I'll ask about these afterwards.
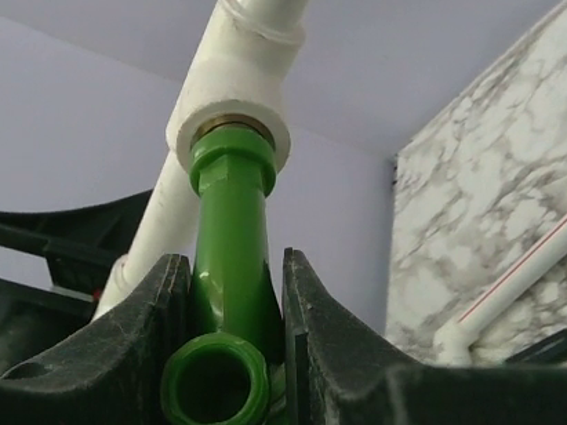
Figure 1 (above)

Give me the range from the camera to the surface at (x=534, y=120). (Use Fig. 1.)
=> 63.3cm
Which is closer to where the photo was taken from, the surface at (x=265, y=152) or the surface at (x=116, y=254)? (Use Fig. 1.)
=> The surface at (x=265, y=152)
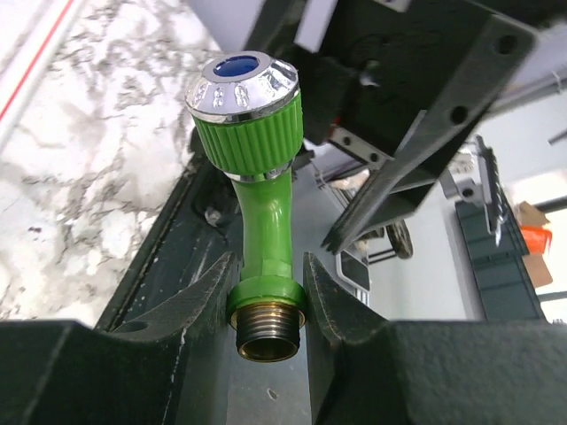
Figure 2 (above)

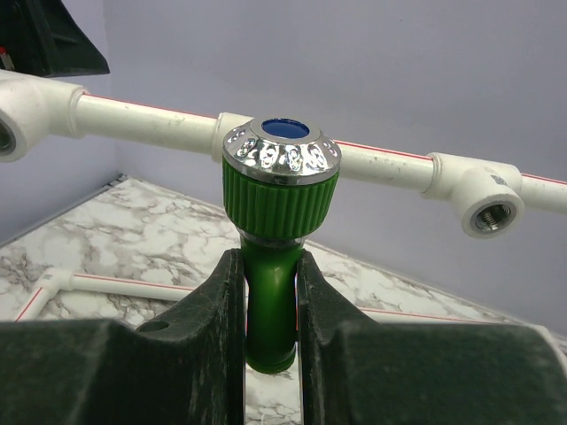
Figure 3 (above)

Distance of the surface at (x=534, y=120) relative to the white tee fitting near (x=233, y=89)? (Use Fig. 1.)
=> 56.6cm
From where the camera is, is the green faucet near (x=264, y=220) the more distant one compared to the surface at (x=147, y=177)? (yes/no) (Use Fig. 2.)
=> No
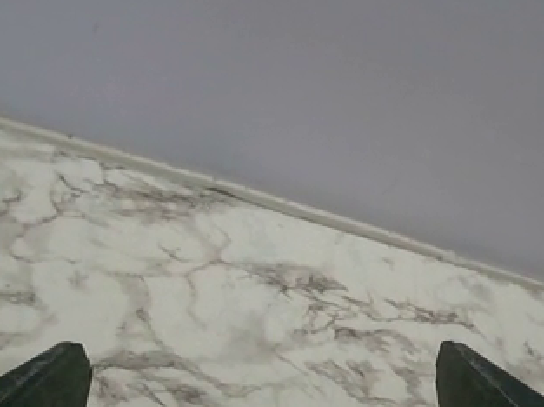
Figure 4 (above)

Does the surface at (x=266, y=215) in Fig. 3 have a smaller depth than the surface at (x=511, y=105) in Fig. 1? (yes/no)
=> Yes
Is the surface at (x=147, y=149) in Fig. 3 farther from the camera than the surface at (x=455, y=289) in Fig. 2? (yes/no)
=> No
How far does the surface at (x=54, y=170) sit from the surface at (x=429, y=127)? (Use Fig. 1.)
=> 57.1cm
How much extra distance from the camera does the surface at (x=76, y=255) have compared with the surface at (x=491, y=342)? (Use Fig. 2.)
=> 29.6cm
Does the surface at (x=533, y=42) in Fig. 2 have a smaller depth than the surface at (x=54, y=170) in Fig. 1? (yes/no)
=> Yes
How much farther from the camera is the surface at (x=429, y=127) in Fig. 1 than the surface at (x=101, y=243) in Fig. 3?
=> 20.5cm
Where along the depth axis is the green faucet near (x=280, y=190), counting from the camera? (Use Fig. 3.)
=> 10.1cm
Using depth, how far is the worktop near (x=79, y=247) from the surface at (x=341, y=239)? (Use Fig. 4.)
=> 26.1cm
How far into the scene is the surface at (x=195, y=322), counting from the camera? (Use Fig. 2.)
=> 7.7cm
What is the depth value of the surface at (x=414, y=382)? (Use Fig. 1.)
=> 3.4cm
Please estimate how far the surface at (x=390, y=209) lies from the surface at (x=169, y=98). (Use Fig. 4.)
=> 25.1cm
